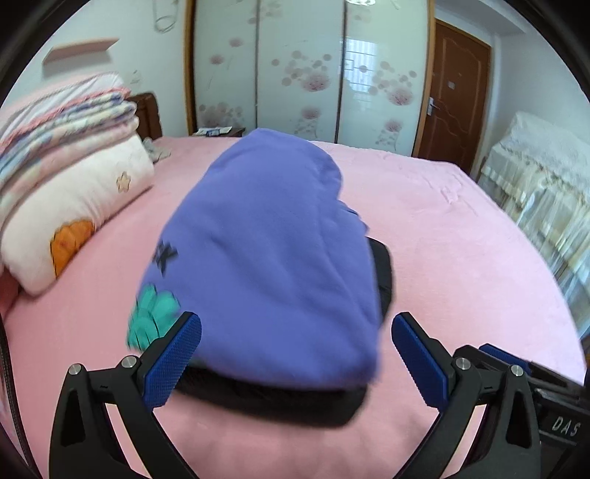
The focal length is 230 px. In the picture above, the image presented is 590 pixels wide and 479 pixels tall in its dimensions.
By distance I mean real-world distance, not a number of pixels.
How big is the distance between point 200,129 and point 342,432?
7.203ft

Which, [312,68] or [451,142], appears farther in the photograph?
[451,142]

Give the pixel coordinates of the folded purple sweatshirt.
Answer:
[265, 250]

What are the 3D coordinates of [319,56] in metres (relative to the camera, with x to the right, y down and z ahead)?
(0.211, -1.542, 1.315)

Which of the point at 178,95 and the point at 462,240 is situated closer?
the point at 462,240

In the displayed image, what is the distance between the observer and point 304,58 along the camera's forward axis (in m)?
1.342

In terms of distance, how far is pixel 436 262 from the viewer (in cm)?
46.1

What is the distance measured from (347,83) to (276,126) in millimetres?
726

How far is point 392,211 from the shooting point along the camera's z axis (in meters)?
0.637

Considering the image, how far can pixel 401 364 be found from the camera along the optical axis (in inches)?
11.23

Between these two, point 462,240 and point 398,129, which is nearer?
point 462,240

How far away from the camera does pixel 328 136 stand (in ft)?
5.825

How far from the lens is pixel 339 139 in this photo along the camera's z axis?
5.838 feet

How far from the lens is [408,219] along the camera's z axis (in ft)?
1.990

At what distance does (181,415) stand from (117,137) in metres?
0.822

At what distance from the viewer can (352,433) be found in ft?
0.673

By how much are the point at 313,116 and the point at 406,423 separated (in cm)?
199.9

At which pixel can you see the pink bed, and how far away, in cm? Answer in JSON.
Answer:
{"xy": [461, 228], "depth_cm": 58.0}

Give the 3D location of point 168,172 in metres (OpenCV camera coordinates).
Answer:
(-0.551, -0.337, 0.853)
